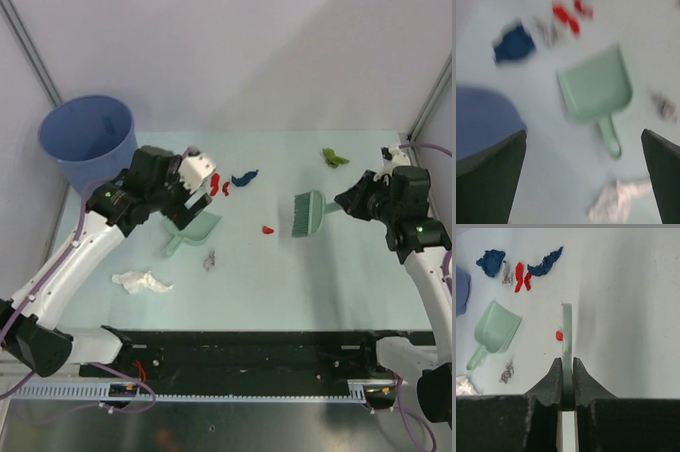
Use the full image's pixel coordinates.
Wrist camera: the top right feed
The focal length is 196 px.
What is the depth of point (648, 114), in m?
0.367
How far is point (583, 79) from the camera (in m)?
0.406
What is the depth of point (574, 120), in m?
0.418
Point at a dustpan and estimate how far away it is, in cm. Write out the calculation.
Pixel: (597, 87)
Edges: (587, 59), (618, 159)
Size in the image = √((618 - 587)² + (159 - 59)²) = 105 px
Physical size ≈ 21.1 cm
Distance from the camera = focal length · physical size / size in the image = 196 · 21.1 / 105 = 39.4 cm
